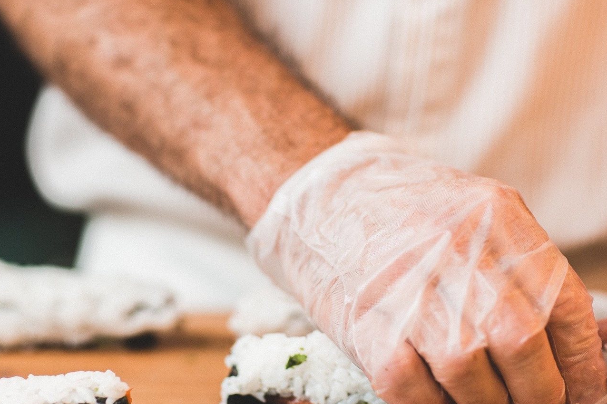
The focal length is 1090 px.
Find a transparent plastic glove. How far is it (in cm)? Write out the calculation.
Position in the image: (433, 286)
Edge pixels: (281, 186), (601, 397)
Span in pixels = sqrt((601 - 281)**2 + (397 - 186)**2) = 383 px
Physical span ~ 14.6 cm
Depth = focal length * physical span / span in pixels = 1090 * 14.6 / 383 = 41.6 cm
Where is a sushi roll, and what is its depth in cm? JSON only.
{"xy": [351, 402], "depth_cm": 44.8}
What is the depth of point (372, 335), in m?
0.413
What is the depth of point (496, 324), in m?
0.395
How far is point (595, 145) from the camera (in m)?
0.582
